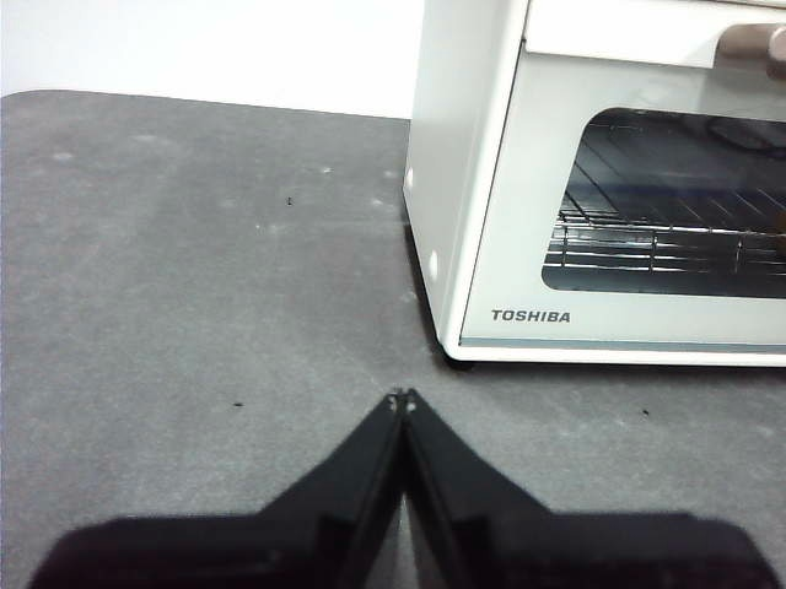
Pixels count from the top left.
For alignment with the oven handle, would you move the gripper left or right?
right

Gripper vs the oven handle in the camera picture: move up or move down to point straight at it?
up

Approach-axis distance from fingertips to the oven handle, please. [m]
about 0.11 m

